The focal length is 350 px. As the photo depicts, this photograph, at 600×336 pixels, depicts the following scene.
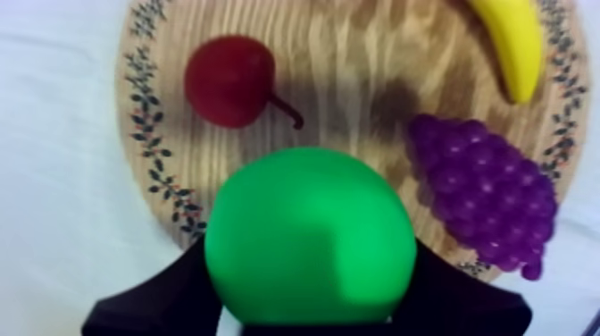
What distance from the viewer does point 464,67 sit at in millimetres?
195

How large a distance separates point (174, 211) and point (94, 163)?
0.262 feet

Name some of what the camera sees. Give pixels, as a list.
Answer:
- green pear (310,237)

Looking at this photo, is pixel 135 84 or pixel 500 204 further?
pixel 135 84

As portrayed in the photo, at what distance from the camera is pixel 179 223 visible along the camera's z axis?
0.228m

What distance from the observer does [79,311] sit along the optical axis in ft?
0.925

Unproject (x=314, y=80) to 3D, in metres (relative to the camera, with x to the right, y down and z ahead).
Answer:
(0.009, -0.055, 0.206)

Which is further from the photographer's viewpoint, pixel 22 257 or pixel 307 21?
pixel 22 257

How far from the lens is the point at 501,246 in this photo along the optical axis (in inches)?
6.83

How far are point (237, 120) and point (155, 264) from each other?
153mm

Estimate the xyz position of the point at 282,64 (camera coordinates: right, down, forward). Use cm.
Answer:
(-1.0, -6.4, 20.4)

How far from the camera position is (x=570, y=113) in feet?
0.623

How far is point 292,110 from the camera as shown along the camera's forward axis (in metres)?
0.209

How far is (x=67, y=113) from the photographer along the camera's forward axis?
0.222 m

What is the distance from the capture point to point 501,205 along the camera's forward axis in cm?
16.9

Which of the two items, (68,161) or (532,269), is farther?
(68,161)

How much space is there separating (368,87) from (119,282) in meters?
0.259

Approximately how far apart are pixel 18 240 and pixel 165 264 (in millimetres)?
185
